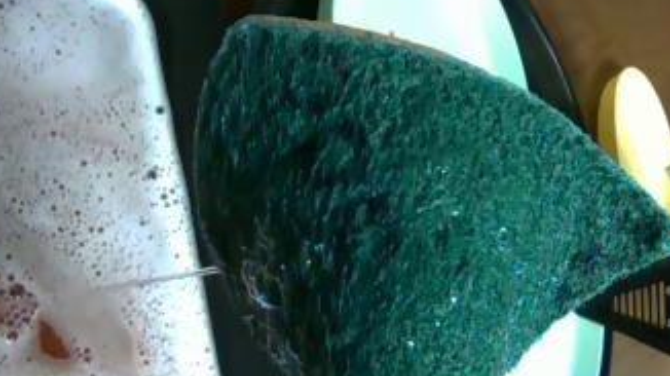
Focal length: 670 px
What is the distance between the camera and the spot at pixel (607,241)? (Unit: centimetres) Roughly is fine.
9

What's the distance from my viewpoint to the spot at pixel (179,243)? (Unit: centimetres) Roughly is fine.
24

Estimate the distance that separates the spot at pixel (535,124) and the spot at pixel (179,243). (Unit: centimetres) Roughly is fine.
17

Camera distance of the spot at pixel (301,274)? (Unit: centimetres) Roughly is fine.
9

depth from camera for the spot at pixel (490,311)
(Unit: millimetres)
82

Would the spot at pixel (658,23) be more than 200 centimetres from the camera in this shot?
no

